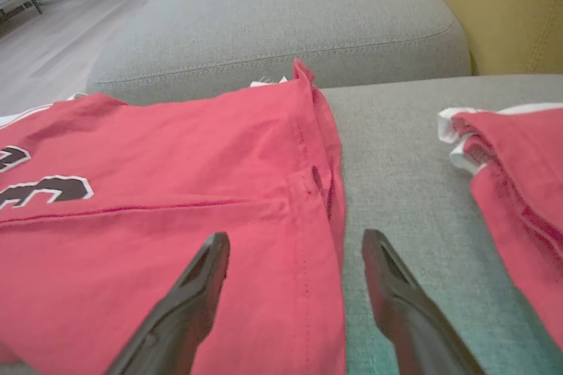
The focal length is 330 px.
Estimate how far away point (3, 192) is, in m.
0.20
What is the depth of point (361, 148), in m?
0.20
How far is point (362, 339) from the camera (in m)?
0.12
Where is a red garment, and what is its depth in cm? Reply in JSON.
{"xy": [24, 276], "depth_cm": 14.6}
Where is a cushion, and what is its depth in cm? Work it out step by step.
Pixel: (255, 7)
Edges: (118, 32), (442, 2)
Apparent span = sqrt((442 - 118)**2 + (32 - 2)**2) = 325 px
Actual span ~ 48.3 cm
Depth = focal length * actual span / apparent span = 330 * 48.3 / 325 = 49.0 cm
